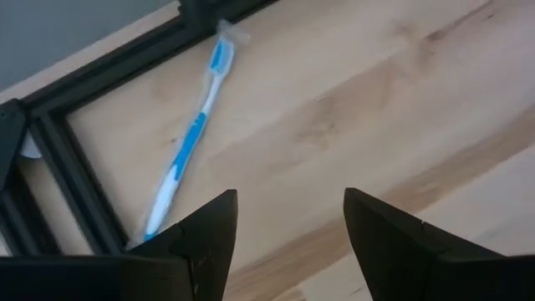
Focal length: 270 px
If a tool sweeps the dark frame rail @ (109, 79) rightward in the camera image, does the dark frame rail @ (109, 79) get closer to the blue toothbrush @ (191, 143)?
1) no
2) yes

2

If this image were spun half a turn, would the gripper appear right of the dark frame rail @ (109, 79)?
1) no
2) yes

1

